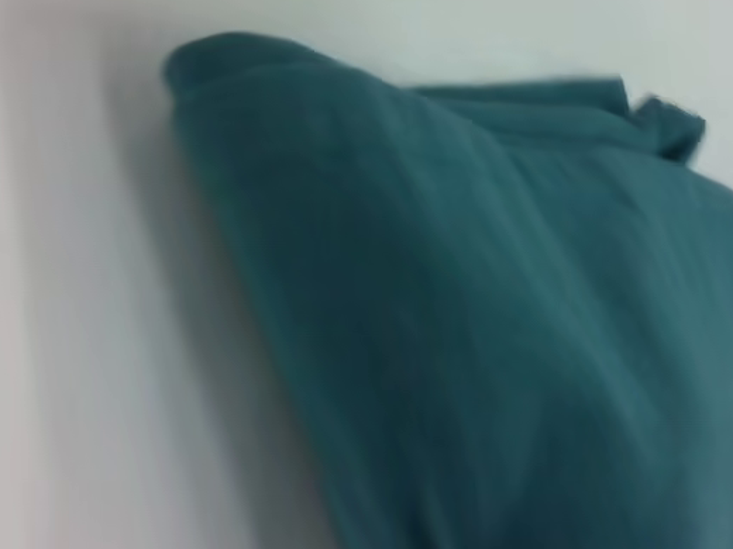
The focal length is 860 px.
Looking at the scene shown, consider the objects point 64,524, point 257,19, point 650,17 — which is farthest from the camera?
point 650,17

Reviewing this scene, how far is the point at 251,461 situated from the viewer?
0.206 m

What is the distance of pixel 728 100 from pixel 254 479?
0.336 metres

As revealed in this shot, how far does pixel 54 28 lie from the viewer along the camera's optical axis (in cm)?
19.7

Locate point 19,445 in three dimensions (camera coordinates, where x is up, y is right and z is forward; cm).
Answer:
(-3.4, -6.9, 17.2)

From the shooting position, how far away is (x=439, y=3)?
0.290 metres

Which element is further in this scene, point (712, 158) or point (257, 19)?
point (712, 158)

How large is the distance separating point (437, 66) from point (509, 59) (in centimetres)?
4.1

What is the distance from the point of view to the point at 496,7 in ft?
1.023

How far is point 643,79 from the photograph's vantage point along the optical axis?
376mm

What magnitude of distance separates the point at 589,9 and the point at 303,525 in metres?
0.249

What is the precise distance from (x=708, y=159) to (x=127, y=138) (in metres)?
0.295

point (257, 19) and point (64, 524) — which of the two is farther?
point (257, 19)

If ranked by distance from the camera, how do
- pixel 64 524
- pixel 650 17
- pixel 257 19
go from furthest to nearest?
pixel 650 17
pixel 257 19
pixel 64 524

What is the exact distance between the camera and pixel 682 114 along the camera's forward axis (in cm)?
38.8

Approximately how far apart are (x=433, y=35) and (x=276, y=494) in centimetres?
15.9

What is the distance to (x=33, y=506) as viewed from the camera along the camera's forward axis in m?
0.171

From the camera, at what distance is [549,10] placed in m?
0.335

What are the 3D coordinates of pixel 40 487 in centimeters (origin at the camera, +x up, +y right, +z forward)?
(-4.3, -6.5, 17.3)

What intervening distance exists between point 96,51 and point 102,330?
66mm

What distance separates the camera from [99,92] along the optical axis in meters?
0.200

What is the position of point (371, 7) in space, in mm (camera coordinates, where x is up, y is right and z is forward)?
(83, 2, 267)
